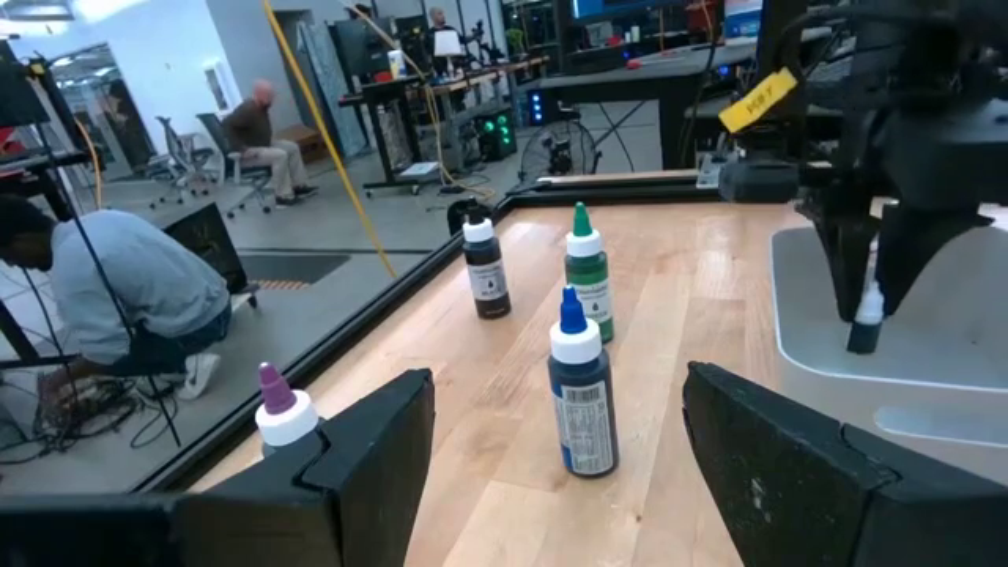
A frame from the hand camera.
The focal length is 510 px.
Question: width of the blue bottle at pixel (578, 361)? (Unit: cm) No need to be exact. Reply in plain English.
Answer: It's about 3 cm across.

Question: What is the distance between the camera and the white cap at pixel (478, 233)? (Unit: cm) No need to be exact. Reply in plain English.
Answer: 47 cm from the camera.

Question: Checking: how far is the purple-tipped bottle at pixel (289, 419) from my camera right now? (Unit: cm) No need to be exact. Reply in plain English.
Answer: 25 cm.

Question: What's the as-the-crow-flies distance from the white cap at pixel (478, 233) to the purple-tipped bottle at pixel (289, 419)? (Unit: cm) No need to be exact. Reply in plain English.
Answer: approx 26 cm

